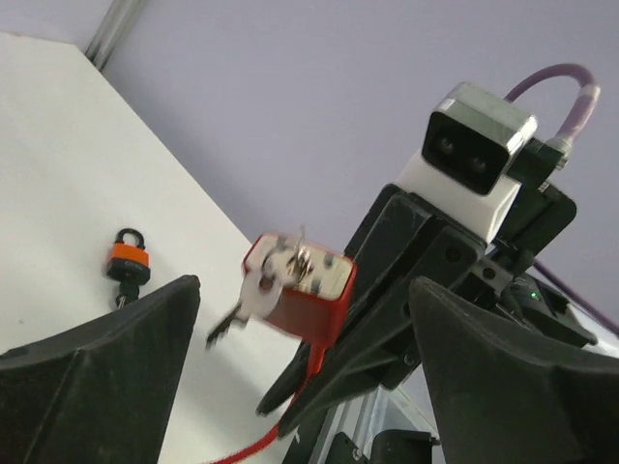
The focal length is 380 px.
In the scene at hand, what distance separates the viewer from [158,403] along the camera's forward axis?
0.113 meters

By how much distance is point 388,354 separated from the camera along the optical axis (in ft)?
0.653

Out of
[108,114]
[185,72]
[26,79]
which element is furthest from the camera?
[185,72]

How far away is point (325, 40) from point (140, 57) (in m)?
0.353

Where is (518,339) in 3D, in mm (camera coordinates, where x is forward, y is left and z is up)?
(86, -48, -24)

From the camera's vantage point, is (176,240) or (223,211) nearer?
(176,240)

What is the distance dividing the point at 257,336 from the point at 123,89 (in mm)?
542

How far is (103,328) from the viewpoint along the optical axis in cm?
9.2

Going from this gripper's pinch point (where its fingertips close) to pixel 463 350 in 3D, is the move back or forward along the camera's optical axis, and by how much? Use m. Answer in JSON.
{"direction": "back", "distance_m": 0.049}

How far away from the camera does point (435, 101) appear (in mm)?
550

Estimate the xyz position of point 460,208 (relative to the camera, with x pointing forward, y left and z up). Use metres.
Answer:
(0.187, -0.075, 0.014)

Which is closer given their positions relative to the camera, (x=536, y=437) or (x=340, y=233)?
(x=536, y=437)

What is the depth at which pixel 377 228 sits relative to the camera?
0.612 ft

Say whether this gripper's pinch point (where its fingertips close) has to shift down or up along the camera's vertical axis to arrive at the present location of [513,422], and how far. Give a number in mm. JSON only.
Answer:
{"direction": "down", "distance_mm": 20}

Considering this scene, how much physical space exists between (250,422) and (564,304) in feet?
1.141

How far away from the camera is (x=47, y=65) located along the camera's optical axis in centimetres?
57.0

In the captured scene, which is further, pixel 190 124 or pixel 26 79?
pixel 190 124

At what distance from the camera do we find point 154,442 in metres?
0.110

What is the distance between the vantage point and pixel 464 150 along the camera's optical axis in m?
0.172

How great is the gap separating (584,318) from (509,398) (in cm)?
25.5

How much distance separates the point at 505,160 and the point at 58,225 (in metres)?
0.451

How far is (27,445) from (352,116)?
23.34 inches

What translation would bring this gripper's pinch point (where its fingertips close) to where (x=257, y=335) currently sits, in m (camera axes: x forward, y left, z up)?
(0.383, 0.072, -0.121)

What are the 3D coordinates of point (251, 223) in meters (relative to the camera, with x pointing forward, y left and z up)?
(0.720, 0.113, 0.026)

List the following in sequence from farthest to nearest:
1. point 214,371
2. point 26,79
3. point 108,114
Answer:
point 108,114 > point 26,79 > point 214,371

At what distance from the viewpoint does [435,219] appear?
0.184 metres

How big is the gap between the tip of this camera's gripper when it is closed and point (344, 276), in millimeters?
17
